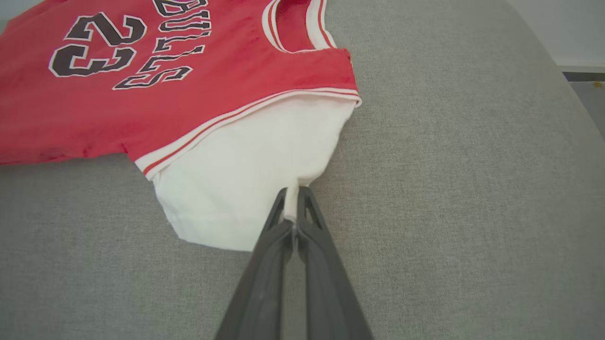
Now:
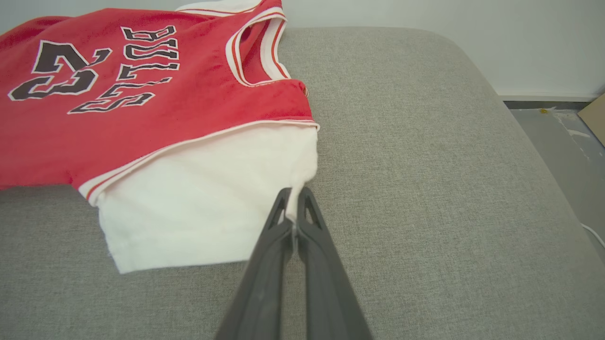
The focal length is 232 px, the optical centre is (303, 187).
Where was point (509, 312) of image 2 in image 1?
[553, 281]
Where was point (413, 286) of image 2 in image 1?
[456, 250]
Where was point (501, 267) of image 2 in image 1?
[548, 236]
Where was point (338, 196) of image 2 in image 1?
[382, 159]
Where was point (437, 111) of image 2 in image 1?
[488, 74]
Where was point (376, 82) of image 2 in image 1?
[423, 43]
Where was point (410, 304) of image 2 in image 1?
[452, 266]
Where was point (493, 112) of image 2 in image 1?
[549, 78]
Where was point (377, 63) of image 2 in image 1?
[423, 22]
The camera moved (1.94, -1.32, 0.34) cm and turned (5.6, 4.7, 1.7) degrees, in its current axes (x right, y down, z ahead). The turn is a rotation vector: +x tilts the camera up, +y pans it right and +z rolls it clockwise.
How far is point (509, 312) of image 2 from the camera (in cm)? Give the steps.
Match in image 1: (553, 281)
Lens distortion: too large to triangulate
Depth ~ 16.6 cm
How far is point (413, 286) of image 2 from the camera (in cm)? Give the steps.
Match in image 1: (456, 250)
Lens distortion: small
Corrected for the turn = (456, 250) rotated by (-5.6, -4.7, -1.7) degrees = (436, 267)
Parallax in x = 436 - 413 = 23 px
Pixels from centre = 436 - 303 = 133 px
Depth = (focal length * move right - pixels from centre * move ahead) / parallax = (232 * 1.94 - 133 * 0.34) / 23 = (450.08 - 45.22) / 23 = 404.86 / 23 = 17.6 cm
